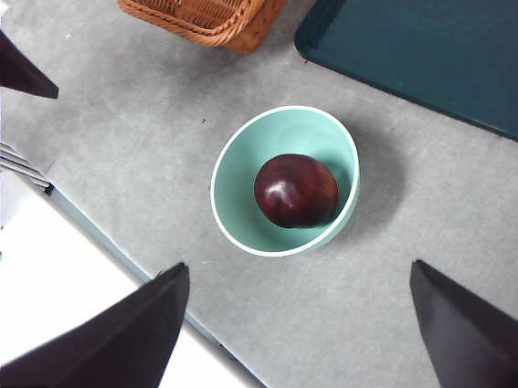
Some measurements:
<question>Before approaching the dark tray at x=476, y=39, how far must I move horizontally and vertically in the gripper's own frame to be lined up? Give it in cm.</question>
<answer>Right: 14.6cm, up: 5.3cm</answer>
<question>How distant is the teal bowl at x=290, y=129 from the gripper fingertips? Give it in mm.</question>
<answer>231mm</answer>
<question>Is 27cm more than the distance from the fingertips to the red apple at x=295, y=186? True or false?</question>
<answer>True</answer>
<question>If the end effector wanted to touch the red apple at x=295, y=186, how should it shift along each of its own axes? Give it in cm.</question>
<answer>Left: 0.4cm, down: 4.2cm, forward: 16.8cm</answer>
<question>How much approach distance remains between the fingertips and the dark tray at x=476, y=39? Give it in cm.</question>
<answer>25.6cm</answer>
